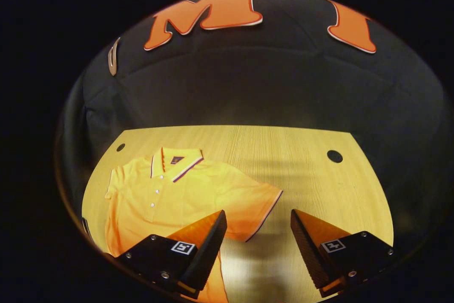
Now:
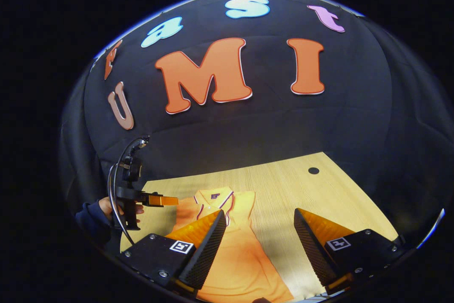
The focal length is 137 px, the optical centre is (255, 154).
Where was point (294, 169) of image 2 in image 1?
[307, 145]
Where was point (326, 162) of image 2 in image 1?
[354, 149]
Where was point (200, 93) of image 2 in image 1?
[187, 23]
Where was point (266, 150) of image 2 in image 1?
[271, 108]
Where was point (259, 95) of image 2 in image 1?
[274, 23]
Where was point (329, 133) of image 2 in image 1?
[367, 111]
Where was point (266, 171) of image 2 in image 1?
[262, 138]
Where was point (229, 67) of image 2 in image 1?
out of view
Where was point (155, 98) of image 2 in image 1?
[140, 37]
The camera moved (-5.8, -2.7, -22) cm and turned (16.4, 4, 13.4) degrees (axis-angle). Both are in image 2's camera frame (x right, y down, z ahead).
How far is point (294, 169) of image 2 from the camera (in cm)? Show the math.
Match in image 1: (307, 145)
Lens distortion: small
Corrected for the turn = (307, 145) rotated by (-16.4, -4, -13.4) degrees = (298, 173)
Parallax in x = 298 - 294 = 4 px, too small to triangulate
Depth by eye: about 61.5 cm
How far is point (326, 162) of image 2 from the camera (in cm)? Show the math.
Match in image 1: (354, 149)
Lens distortion: too large to triangulate
Depth by eye: about 61.8 cm
